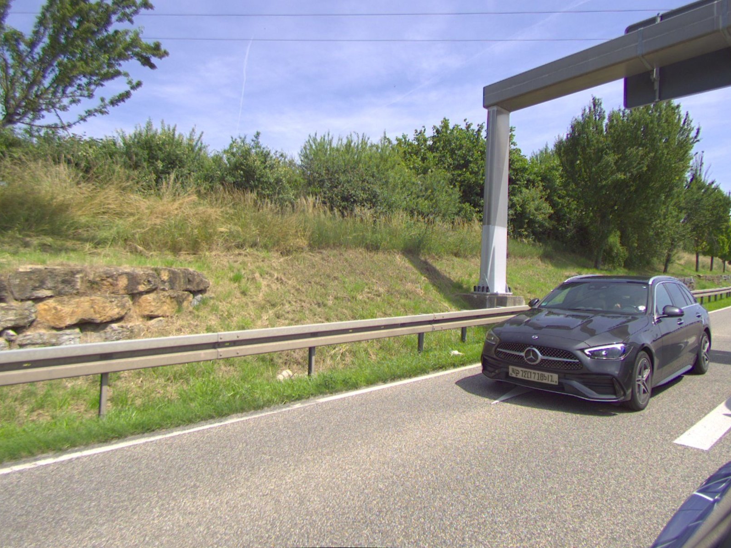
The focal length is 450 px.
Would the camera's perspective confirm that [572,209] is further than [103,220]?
Yes

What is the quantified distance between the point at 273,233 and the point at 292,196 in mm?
3197

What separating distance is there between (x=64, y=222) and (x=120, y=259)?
5.21ft

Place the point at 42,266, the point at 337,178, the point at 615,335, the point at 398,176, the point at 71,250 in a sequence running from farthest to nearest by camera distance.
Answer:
1. the point at 398,176
2. the point at 337,178
3. the point at 71,250
4. the point at 42,266
5. the point at 615,335

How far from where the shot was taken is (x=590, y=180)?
24.1 m

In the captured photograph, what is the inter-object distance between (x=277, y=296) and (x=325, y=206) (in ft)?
13.9

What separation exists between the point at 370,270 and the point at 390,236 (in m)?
2.43

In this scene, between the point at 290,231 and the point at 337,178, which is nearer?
the point at 290,231

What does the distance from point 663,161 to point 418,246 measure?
1269 cm

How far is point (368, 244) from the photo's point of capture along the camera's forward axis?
523 inches

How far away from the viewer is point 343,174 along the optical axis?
1484cm

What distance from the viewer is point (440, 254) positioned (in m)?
15.8

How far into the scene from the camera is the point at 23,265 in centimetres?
614

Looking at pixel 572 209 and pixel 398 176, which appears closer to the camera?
pixel 398 176

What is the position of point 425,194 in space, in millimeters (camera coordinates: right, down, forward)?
(2263, -2934, 17435)

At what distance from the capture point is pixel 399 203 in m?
15.6

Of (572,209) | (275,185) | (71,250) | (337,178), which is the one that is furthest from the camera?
(572,209)

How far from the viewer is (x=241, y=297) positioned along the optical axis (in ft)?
29.7

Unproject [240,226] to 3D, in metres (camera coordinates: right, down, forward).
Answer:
(-3.08, -1.12, 10.98)

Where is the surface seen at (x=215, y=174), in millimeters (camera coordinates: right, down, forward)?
(-4247, -2710, 12580)

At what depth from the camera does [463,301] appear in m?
12.8

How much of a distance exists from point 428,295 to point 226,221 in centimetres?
565

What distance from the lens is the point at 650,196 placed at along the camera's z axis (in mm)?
21348
